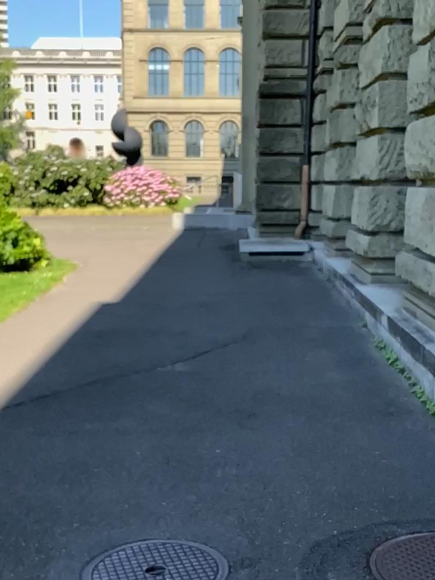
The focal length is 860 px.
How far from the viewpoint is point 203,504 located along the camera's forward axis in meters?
3.74

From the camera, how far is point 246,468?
13.6 feet

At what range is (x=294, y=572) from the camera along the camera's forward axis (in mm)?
3097

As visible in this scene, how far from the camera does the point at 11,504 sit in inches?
147

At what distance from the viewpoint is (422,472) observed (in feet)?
13.3

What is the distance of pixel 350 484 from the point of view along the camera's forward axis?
3929 mm

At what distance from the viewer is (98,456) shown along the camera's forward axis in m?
4.32
